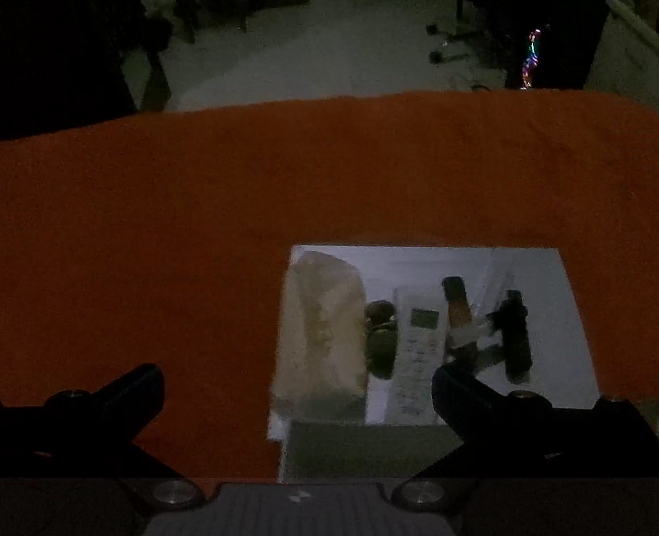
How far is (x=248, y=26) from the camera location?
7.851 feet

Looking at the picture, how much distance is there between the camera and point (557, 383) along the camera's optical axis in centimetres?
42.8

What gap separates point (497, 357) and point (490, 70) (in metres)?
1.909

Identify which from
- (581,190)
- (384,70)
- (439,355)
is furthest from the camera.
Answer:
(384,70)

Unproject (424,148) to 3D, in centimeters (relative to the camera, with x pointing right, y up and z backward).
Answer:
(16.5, 20.6, -70.5)

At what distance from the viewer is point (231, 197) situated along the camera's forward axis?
2.175 feet

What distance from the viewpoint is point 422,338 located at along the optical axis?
0.466m

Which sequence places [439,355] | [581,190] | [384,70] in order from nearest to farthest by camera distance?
1. [439,355]
2. [581,190]
3. [384,70]

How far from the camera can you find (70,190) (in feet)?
2.356

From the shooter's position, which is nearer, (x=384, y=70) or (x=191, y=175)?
(x=191, y=175)

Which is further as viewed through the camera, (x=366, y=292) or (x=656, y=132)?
(x=656, y=132)

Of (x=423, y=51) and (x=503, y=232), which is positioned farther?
(x=423, y=51)

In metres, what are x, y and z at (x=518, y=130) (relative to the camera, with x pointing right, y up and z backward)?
(0.364, 0.264, -0.730)

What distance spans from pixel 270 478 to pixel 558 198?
596mm

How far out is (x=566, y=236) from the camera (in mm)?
578

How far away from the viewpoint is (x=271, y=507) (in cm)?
5.6

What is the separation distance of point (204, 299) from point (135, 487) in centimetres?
51.6

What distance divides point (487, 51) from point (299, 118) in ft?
5.905

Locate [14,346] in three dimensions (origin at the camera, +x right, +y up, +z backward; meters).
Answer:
(-0.487, -0.120, -0.521)

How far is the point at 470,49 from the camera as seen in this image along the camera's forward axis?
203.4 cm

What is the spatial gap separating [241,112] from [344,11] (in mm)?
2137

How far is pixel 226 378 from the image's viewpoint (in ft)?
1.594

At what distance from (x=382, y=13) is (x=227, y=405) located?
2664 millimetres
